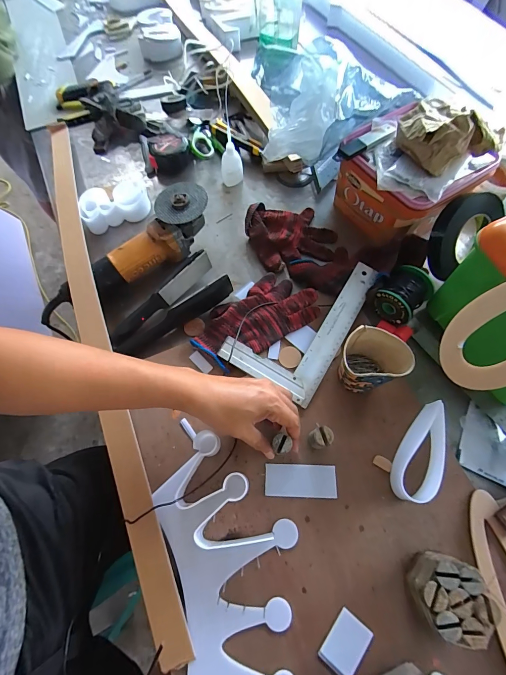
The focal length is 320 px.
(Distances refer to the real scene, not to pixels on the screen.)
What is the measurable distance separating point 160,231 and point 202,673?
57.1 cm

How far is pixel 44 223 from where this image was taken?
149.6 cm

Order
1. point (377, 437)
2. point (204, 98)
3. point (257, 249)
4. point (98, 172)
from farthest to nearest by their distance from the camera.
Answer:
1. point (204, 98)
2. point (98, 172)
3. point (257, 249)
4. point (377, 437)

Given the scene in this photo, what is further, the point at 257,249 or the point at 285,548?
the point at 257,249

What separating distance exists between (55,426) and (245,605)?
1.04 metres

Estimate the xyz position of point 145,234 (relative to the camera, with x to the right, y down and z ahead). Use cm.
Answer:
(-17.7, -16.9, 52.0)

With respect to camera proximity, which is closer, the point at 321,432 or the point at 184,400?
the point at 184,400

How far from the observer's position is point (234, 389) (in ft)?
1.23

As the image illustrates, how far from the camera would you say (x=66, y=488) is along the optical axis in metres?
0.44

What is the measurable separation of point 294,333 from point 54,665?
0.48 metres

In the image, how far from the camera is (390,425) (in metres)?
0.45

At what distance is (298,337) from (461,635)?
1.217ft

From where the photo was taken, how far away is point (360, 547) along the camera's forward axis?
38.9cm

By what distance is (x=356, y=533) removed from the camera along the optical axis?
0.39m

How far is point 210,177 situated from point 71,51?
59.5cm

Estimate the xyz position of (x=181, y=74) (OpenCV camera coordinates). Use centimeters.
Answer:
(-17.7, -65.2, 78.4)

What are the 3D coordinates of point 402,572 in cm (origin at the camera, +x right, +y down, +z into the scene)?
(17.8, 28.0, 37.8)

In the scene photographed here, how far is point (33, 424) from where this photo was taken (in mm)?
1209

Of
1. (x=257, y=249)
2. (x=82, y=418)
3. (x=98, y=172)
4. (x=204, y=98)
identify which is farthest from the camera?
(x=82, y=418)

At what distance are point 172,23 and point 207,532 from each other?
111.0 centimetres

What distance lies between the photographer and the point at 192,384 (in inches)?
14.35

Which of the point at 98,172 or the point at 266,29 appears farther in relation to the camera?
the point at 266,29

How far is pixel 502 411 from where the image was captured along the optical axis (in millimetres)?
444
